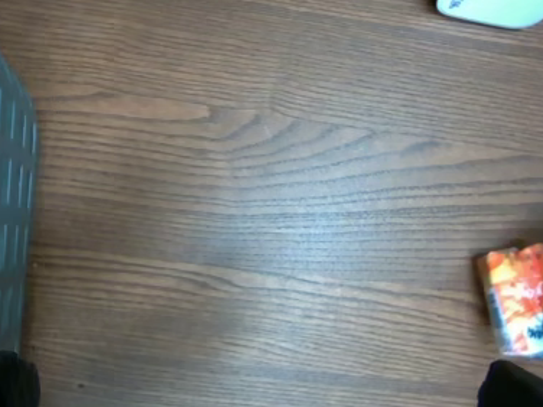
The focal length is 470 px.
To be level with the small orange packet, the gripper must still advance 22.4 cm.
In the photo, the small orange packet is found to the right of the gripper.
